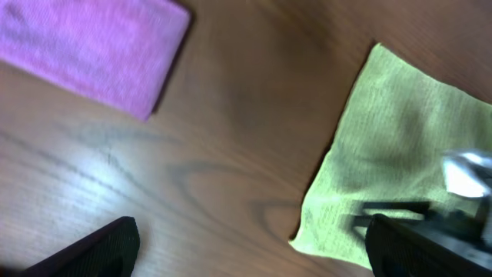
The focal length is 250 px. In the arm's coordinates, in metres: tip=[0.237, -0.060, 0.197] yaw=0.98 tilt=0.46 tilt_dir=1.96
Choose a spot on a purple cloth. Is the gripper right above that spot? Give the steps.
Purple cloth: at (98, 45)
Going straight down, the gripper lands at: (200, 154)
Offset right in the picture ≈ -0.098 m
Offset up in the picture ≈ 0.109 m
Picture right, in the arm's axes = (cos(yaw), sin(yaw)) = (cos(0.98), sin(0.98)) = (0.557, 0.830)
Picture up, in the arm's axes = (-sin(yaw), cos(yaw)) = (-0.830, 0.557)
Move = offset right × picture right + offset up × picture up = -0.098 × (0.557, 0.830) + 0.109 × (-0.830, 0.557) = (-0.145, -0.021) m
Target = tip + move = (0.237, -0.060) + (-0.145, -0.021) = (0.092, -0.081) m
Distance to move = √((-0.145)² + (-0.021)²) = 0.147 m
Lined up (within 0.02 m)? 0.147 ≥ 0.02, so no
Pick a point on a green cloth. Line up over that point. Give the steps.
Green cloth: at (412, 118)
Going straight down, the gripper lands at: (200, 154)
Offset right in the picture ≈ 0.305 m
Offset up in the picture ≈ 0.047 m
Picture right, in the arm's axes = (cos(yaw), sin(yaw)) = (cos(0.98), sin(0.98)) = (0.557, 0.830)
Picture up, in the arm's axes = (-sin(yaw), cos(yaw)) = (-0.830, 0.557)
Move = offset right × picture right + offset up × picture up = 0.305 × (0.557, 0.830) + 0.047 × (-0.830, 0.557) = (0.131, 0.279) m
Target = tip + move = (0.237, -0.060) + (0.131, 0.279) = (0.368, 0.219) m
Distance to move = √(0.131² + 0.279²) = 0.308 m
Lined up before the move (within 0.02 m)? 0.308 ≥ 0.02, so no
